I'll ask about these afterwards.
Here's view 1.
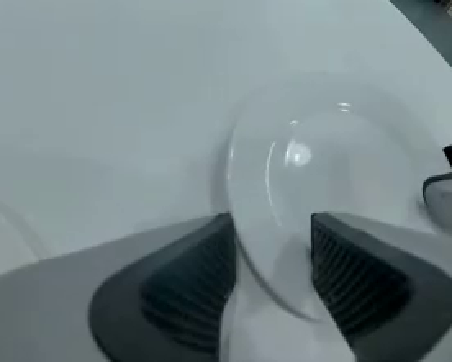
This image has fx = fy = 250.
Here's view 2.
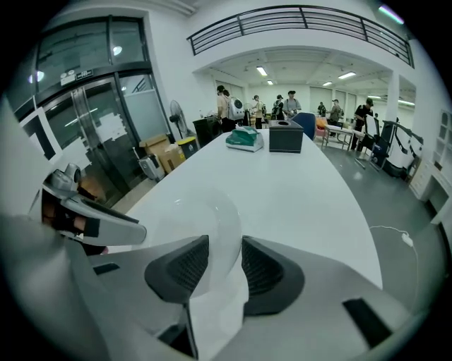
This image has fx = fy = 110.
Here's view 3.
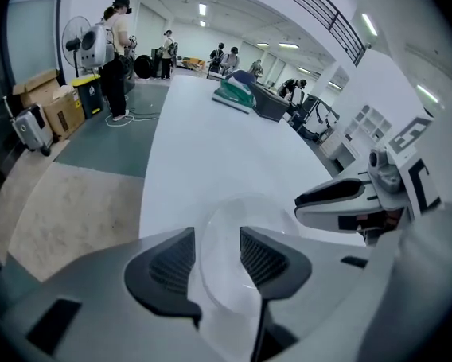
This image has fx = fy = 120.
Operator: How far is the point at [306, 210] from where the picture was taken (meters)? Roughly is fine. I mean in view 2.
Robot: The point at [306, 210] sits about 0.18 m away.
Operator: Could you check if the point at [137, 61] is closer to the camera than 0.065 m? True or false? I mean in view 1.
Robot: False.
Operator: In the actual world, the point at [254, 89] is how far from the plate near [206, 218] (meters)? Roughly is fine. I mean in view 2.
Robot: Just about 7.21 m.
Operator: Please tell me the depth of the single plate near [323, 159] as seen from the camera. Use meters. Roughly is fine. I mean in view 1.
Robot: It's 0.15 m away.
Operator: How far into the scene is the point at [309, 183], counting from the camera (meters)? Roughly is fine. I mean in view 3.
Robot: I'd say 0.32 m.
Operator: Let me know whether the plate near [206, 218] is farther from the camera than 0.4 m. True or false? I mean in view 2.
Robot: False.
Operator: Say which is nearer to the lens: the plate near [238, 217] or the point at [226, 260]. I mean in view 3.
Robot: The nearer one is the point at [226, 260].
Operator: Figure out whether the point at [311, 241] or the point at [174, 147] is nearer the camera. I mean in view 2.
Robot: I'd say the point at [311, 241].
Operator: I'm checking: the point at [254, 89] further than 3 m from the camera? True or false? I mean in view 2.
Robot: True.
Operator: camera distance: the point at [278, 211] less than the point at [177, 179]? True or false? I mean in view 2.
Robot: True.
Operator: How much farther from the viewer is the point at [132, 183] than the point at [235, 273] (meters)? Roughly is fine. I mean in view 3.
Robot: The point at [132, 183] sits 0.65 m further back.
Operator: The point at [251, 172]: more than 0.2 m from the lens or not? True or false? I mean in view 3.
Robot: True.
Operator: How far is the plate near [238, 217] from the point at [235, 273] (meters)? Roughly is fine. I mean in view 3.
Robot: 0.08 m or so.
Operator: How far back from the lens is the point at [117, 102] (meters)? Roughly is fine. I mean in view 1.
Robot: I'd estimate 0.14 m.
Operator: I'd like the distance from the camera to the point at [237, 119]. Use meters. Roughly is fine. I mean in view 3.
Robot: Estimated at 0.37 m.
